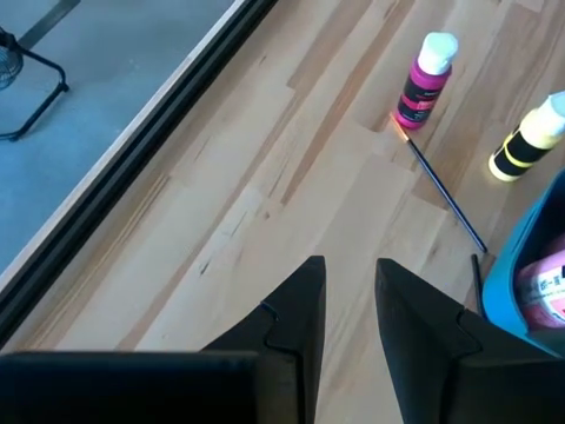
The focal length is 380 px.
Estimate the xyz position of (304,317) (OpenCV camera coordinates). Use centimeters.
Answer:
(0.4, 1.9, 6.9)

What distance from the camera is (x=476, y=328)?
6.3cm

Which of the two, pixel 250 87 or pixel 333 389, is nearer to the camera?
pixel 333 389

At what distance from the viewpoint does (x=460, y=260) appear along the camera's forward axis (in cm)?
32.4

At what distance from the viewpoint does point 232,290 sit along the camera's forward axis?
331mm

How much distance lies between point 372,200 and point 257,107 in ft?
0.501

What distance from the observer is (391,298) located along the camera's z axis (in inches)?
3.34

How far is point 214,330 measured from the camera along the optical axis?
0.321 metres

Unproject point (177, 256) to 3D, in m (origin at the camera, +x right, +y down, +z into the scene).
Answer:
(-0.092, 0.039, 0.346)

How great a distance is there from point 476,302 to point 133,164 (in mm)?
331

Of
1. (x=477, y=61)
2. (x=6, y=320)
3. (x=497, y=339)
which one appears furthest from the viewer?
(x=477, y=61)

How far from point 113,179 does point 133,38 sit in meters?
1.465

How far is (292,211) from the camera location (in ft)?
1.158

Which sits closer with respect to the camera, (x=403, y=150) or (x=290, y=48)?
(x=403, y=150)

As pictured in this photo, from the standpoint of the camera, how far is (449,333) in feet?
0.202

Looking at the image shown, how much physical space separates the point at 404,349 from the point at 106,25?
1.886 meters

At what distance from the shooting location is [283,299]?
0.255ft
